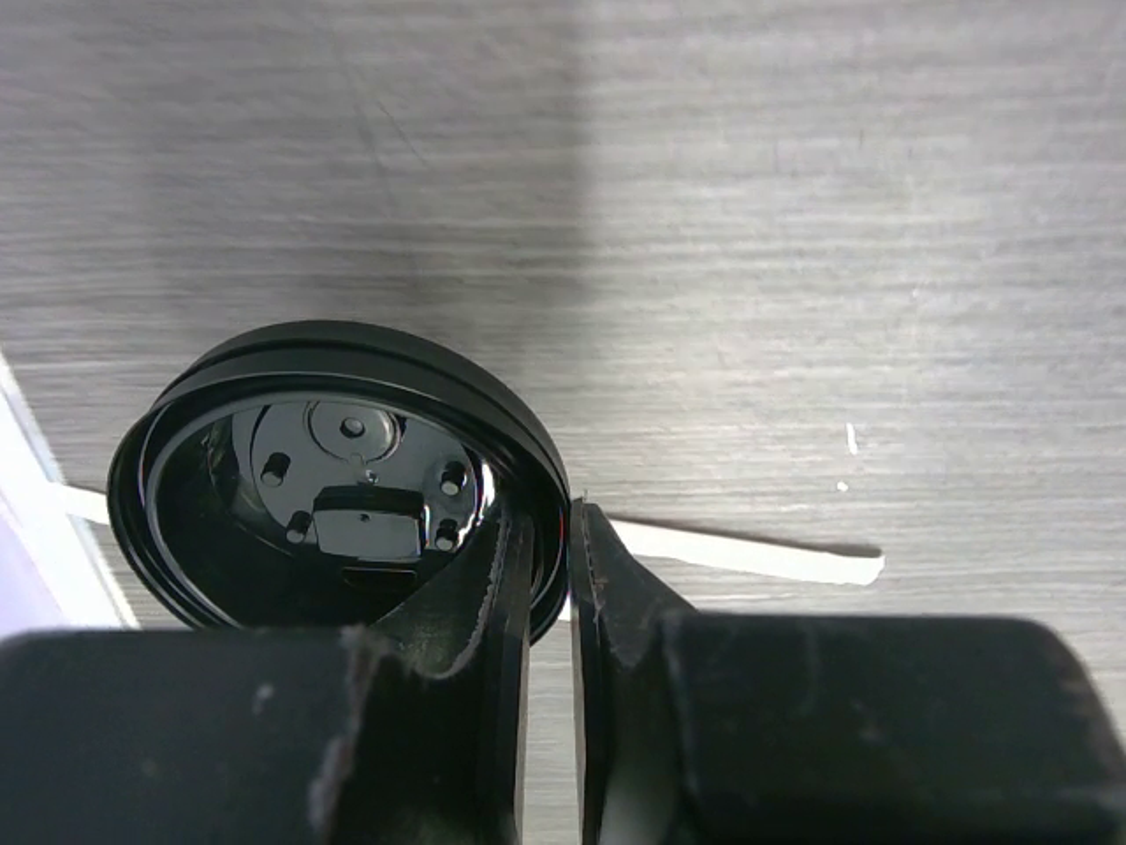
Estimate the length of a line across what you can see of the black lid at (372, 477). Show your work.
Physical size ≈ 8.7 cm
Opposite edges: (110, 468), (566, 485)
Apparent size = √((566 − 110)² + (485 − 468)²) = 456 px
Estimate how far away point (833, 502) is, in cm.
21.7
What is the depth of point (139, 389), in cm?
19.7
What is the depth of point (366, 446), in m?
0.147
